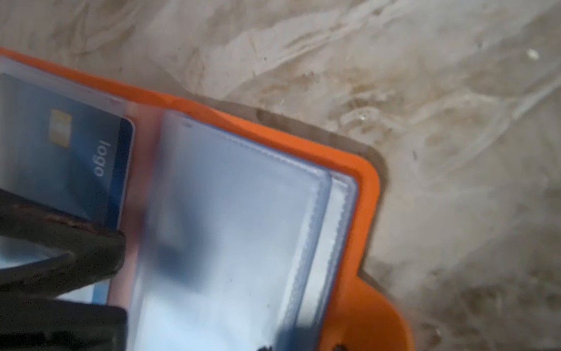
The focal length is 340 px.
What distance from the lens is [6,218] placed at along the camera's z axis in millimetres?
101

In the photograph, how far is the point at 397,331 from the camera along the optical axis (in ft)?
0.286

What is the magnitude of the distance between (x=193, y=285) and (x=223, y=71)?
67 millimetres

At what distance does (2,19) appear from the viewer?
0.184m

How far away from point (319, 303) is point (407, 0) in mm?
78

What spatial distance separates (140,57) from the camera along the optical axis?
5.26 inches

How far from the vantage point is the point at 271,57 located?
105mm

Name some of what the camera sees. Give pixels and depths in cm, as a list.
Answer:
- card holder (370, 208): 9.0 cm
- glossy blue plastic credit card (70, 155): 13.3 cm
- table (507, 82): 7.4 cm

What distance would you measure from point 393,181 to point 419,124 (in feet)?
0.049

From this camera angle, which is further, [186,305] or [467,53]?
[186,305]

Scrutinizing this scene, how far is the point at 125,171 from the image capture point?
120 millimetres

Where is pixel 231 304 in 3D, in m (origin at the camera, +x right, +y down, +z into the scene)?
(-0.015, 0.038, 0.109)

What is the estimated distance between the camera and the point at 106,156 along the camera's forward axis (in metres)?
0.123

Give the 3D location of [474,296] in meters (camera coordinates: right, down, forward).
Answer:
(0.047, 0.027, 0.079)

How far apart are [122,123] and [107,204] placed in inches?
1.10

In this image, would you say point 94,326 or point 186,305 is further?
point 186,305

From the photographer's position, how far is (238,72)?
0.111m
